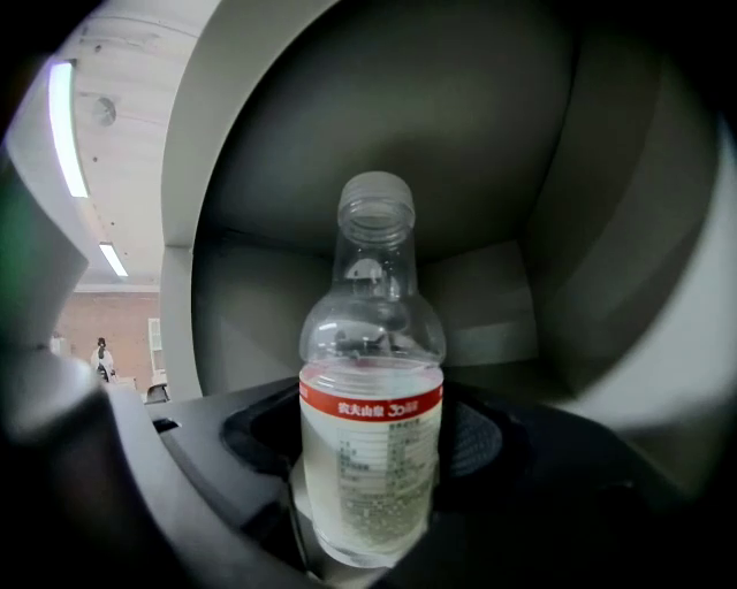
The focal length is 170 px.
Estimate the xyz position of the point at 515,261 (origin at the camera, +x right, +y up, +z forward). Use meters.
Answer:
(0.267, 0.065, 0.270)

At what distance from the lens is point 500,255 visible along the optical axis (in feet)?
0.94

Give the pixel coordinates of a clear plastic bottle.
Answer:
(372, 437)

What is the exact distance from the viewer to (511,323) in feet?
0.90

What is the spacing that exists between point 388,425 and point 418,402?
0.01m

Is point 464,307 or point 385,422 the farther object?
point 464,307

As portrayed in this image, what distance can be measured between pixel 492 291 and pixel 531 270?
0.274 feet

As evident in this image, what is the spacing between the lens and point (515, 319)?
0.893 feet

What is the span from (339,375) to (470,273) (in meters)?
0.34

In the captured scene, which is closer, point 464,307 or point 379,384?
point 379,384

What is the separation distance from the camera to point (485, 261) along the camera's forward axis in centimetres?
30.4

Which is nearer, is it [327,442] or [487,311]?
[327,442]

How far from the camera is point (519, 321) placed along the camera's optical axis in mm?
267

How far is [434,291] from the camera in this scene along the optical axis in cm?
36.4

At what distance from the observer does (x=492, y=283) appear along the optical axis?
29.8 centimetres

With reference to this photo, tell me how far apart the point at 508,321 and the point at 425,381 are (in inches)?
12.79

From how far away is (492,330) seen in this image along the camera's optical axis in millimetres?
297

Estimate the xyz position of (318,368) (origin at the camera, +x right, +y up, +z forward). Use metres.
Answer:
(-0.020, -0.027, 0.060)
